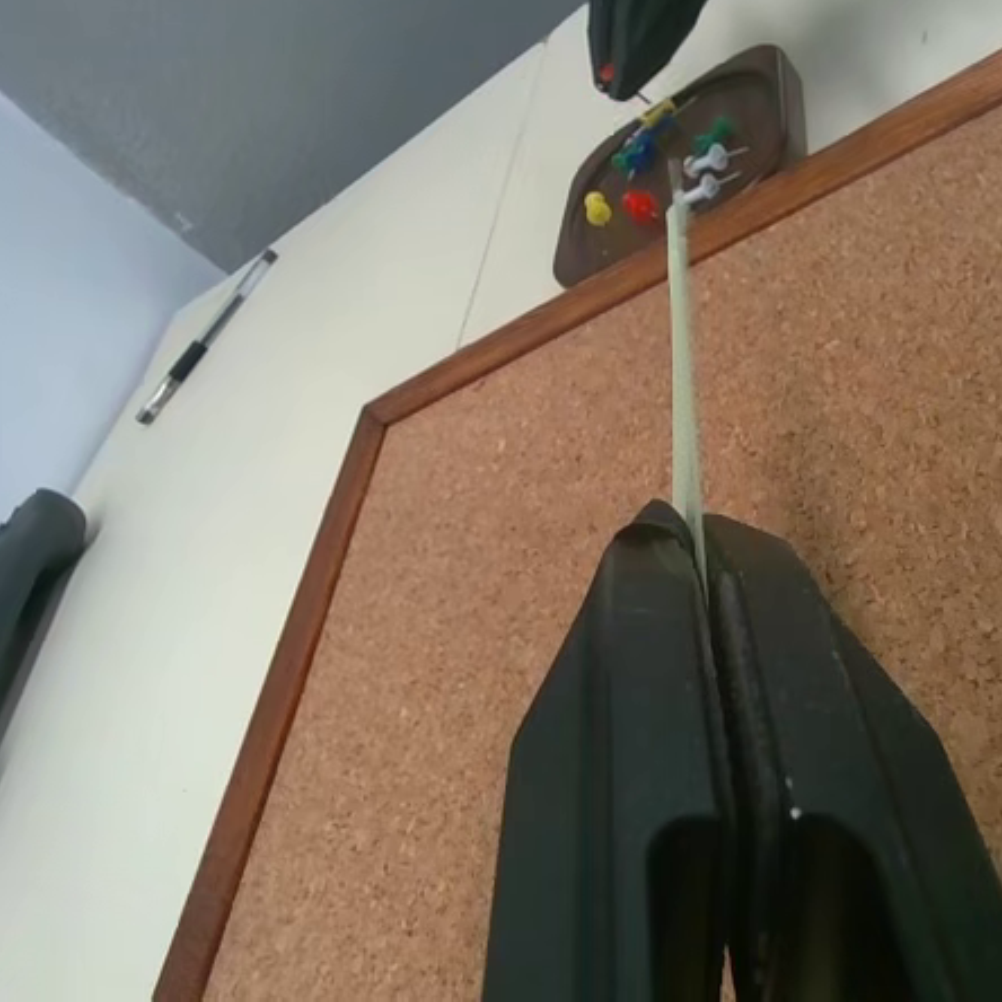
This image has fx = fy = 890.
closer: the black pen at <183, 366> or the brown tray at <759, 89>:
brown tray
